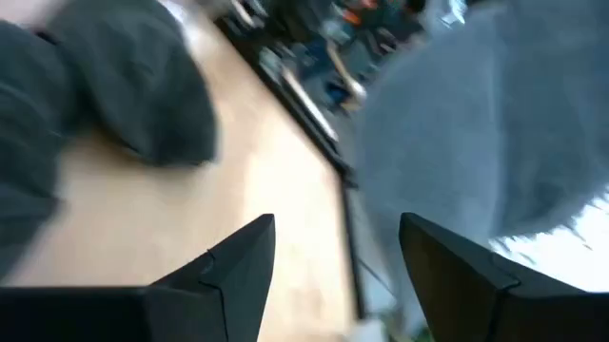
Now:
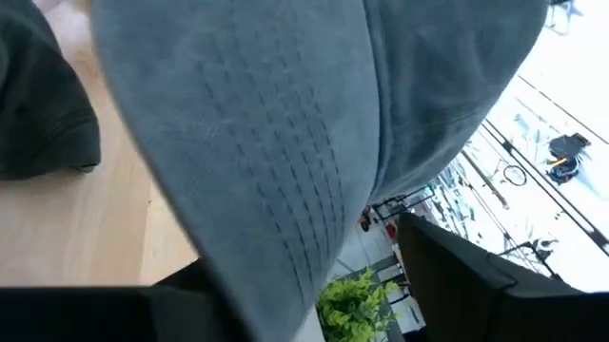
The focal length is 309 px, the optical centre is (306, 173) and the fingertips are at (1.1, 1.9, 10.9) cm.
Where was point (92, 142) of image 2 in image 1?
[210, 144]
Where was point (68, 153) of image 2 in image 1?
[193, 151]
